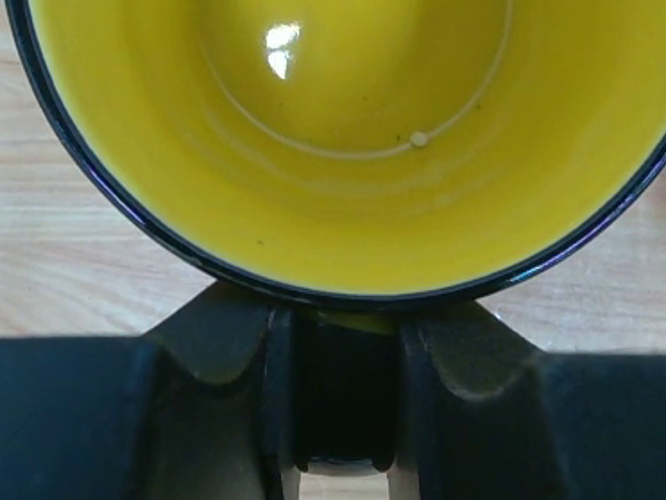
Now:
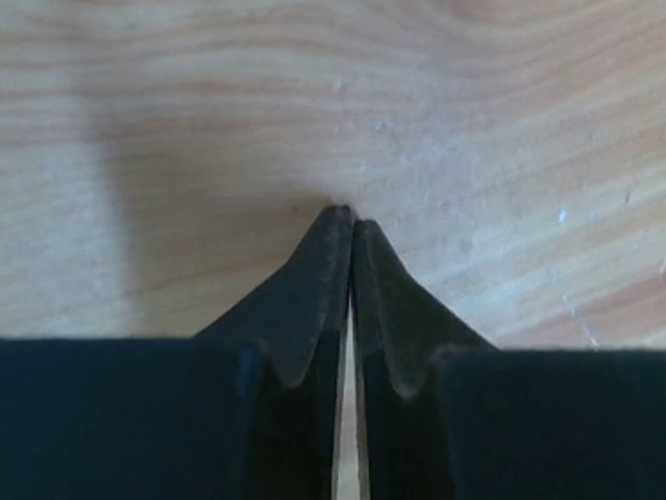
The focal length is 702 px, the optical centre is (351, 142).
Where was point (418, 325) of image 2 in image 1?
on the gripper
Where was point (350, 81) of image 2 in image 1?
out of view
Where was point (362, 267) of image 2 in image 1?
on the gripper
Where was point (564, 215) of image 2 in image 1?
out of view
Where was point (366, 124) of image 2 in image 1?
out of view
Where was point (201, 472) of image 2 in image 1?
on the gripper
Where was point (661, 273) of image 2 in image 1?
out of view
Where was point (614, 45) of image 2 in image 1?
out of view
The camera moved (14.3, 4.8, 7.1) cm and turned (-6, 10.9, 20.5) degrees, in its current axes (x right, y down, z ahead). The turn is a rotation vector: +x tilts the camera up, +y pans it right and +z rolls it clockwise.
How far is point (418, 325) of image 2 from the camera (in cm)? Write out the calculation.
Match in image 1: it moves with the camera, so can't triangulate
Estimated depth: about 8.8 cm
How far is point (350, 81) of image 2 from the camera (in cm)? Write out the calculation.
Match in image 1: out of view, so can't triangulate
Estimated depth: about 15.0 cm
